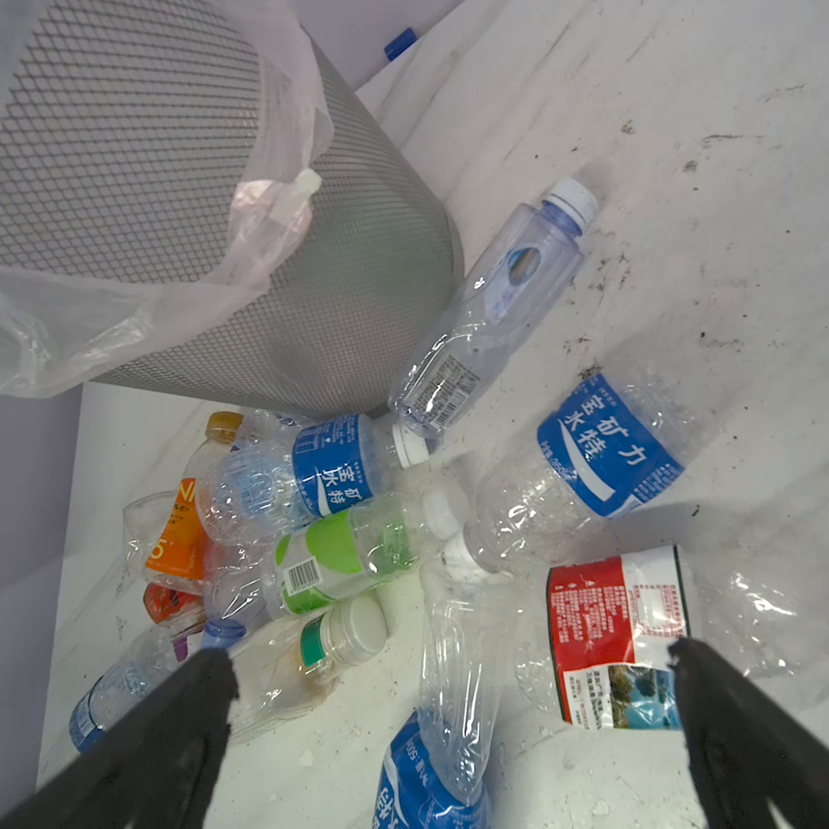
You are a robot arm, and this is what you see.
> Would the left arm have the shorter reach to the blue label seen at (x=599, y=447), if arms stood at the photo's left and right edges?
No
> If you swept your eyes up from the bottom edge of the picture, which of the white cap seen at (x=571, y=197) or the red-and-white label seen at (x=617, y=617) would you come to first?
The red-and-white label
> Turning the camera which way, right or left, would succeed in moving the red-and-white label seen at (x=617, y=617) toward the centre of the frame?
Right
